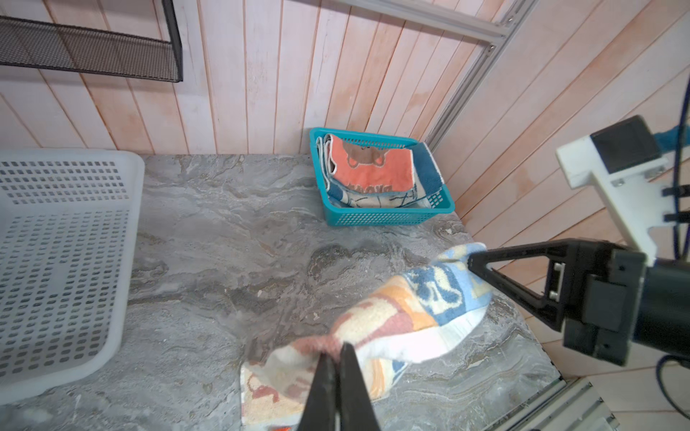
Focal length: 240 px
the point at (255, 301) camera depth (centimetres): 46
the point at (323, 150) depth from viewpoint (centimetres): 62
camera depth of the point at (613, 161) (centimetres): 17
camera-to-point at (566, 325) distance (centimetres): 16
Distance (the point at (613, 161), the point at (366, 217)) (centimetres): 43
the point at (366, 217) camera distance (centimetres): 58
